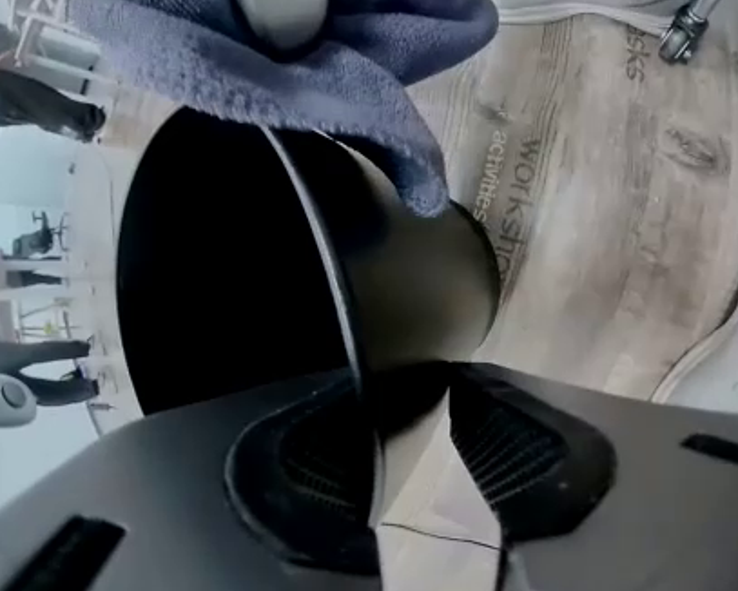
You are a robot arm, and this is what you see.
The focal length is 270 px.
**Question:** How far away does the spot at column 535, row 98 sit from the point where this was shot?
**Answer:** The spot at column 535, row 98 sits 20.7cm from the camera.

**Question:** How far away does the spot at column 448, row 176 sit from the point where this was shot?
**Answer:** The spot at column 448, row 176 sits 27.8cm from the camera.

**Question:** How far away does the spot at column 514, row 144 sit from the point where this was shot?
**Answer:** The spot at column 514, row 144 sits 23.2cm from the camera.

**Question:** How far away does the spot at column 289, row 82 sit from the point where this was shot?
**Answer:** The spot at column 289, row 82 sits 5.7cm from the camera.

**Question:** How far away does the spot at column 432, row 472 sit from the point where this was shot?
**Answer:** The spot at column 432, row 472 sits 37.1cm from the camera.

**Question:** How far away does the spot at column 390, row 142 sit from the point where this was shot?
**Answer:** The spot at column 390, row 142 sits 6.5cm from the camera.

**Question:** depth of the spot at column 615, row 207
**Answer:** The depth of the spot at column 615, row 207 is 19.3cm.

